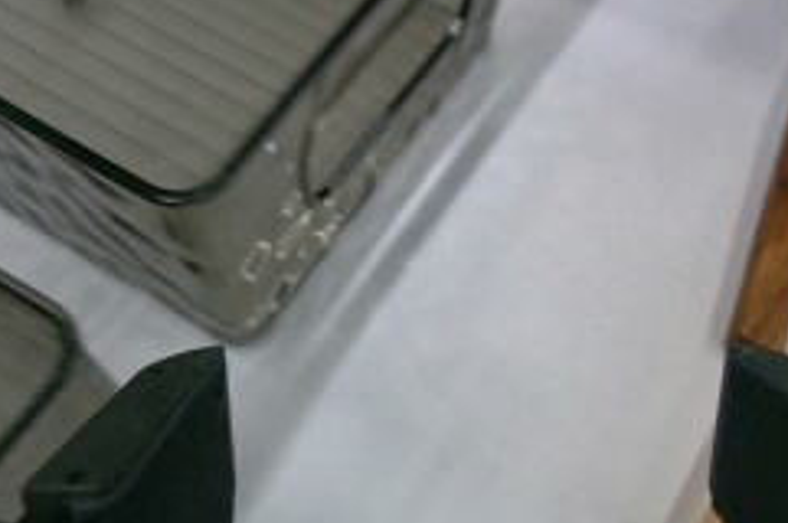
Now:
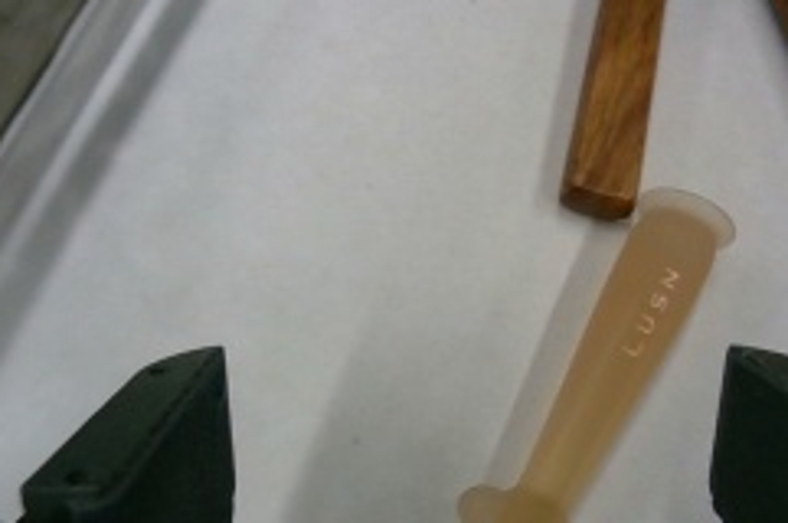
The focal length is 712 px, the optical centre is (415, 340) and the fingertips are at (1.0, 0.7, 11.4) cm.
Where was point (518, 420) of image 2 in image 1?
[685, 499]
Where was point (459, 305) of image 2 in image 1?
[646, 408]
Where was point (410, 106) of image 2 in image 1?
[618, 260]
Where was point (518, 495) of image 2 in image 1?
out of view
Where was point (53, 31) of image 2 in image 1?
[379, 173]
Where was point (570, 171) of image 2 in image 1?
[737, 324]
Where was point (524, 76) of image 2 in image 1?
[702, 250]
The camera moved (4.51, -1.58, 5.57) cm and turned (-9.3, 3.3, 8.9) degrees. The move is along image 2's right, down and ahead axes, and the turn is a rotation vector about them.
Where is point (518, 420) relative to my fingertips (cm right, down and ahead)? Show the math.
In image 1: (685, 499)
Lens distortion: small
With the camera's turn undone = (685, 499) rotated by (9.3, -3.3, -8.9) degrees = (646, 341)
Shift in x = 646 - 518 = 128 px
Pixels from centre = 646 - 415 = 231 px
Depth = (focal length * move right - pixels from centre * move ahead) / shift = (712 * 4.51 - 231 * 5.57) / 128 = (3211.12 - 1286.67) / 128 = 1924.45 / 128 = 15.0 cm
Right of the camera = (x - centre x) * depth / focal length = (518 - 415) * 15.0 / 712 = 2.2 cm
Down from the camera = (y - centre y) * depth / focal length = (420 - 340) * 15.0 / 712 = 1.7 cm
Offset = (right, down, depth) - fingertips = (2.2, 1.7, 15.0) - (1.0, 0.7, 11.4) = (1.2, 1.0, 3.6) cm
Is that point where the fingertips would close? no
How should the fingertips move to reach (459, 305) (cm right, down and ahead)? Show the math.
In image 1: (646, 408)
Lens distortion: small
With the camera's turn undone = (646, 408) rotated by (9.3, -3.3, -8.9) degrees = (601, 260)
Shift in x = 601 - 459 = 142 px
Pixels from centre = 601 - 415 = 186 px
Depth = (focal length * move right - pixels from centre * move ahead) / shift = (712 * 4.51 - 186 * 5.57) / 142 = (3211.12 - 1036.02) / 142 = 2175.1 / 142 = 15.3 cm
Right of the camera = (x - centre x) * depth / focal length = (459 - 415) * 15.3 / 712 = 0.9 cm
Down from the camera = (y - centre y) * depth / focal length = (305 - 340) * 15.3 / 712 = -0.8 cm
Offset = (right, down, depth) - fingertips = (0.9, -0.8, 15.3) - (1.0, 0.7, 11.4) = (-0.1, -1.5, 3.9) cm
Is that point where the fingertips would close? no
